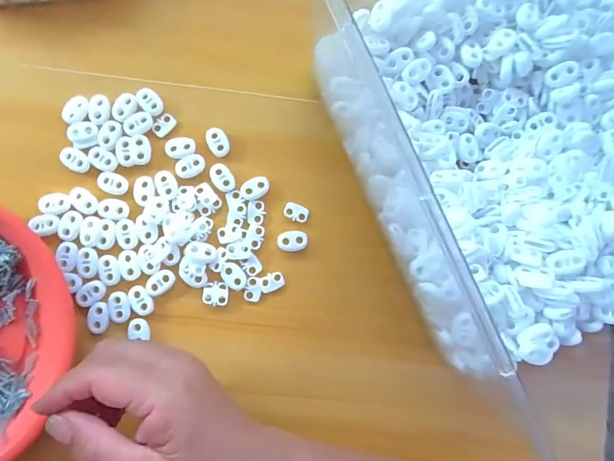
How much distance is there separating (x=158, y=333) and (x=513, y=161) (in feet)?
0.951

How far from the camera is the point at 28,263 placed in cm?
26.7

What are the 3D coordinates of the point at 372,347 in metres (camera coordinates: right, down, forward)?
(0.046, 0.083, 0.285)

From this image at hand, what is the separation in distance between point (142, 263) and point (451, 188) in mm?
228

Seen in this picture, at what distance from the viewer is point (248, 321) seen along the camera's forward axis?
295 mm

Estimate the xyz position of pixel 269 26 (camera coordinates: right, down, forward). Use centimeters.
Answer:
(-3.1, -16.3, 31.3)

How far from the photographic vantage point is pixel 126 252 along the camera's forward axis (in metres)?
0.281

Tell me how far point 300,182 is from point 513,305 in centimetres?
16.5

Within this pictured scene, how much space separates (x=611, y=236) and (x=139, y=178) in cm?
32.8

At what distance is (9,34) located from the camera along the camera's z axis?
0.974 feet

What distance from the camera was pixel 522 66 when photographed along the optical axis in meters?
0.303

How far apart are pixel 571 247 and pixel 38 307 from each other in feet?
1.219

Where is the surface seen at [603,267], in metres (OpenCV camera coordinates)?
(0.194, 0.024, 0.279)

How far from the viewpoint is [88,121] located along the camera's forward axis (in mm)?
283

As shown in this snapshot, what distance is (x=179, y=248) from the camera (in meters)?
0.285

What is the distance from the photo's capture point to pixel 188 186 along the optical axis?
0.957 feet

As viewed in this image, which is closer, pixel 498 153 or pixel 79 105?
pixel 79 105

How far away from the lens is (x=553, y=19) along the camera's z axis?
30.0cm

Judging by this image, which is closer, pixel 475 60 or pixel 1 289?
pixel 1 289

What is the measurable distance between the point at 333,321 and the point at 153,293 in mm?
134
